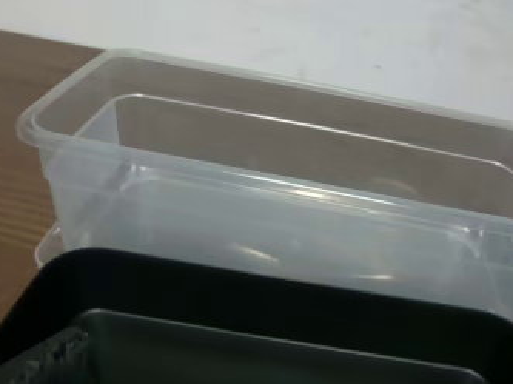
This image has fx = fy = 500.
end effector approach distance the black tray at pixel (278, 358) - 14.1 centimetres
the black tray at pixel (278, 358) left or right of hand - left
